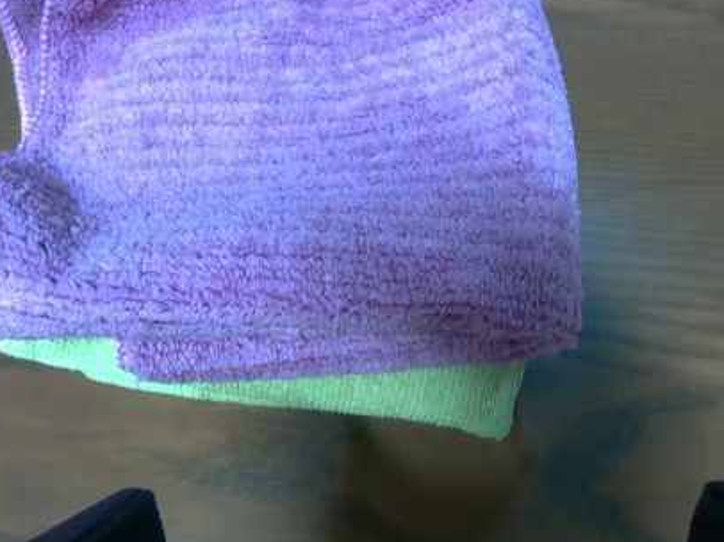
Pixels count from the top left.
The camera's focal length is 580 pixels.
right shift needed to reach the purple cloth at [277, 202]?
no
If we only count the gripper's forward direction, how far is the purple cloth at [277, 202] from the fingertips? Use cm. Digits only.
7.7
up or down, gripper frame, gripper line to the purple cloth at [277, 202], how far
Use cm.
up by 3.1
